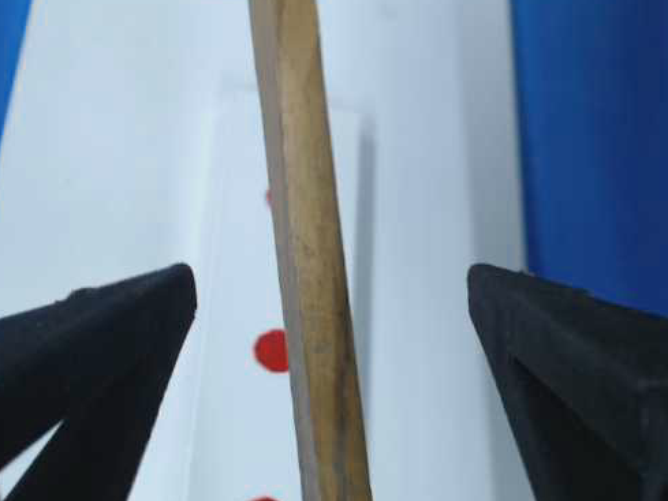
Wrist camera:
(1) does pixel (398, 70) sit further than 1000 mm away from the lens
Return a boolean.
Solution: false
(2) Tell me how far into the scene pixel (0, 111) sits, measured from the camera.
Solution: 38.0 cm
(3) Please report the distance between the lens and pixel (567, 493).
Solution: 12.3 cm
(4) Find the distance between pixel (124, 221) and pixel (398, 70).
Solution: 15.5 cm
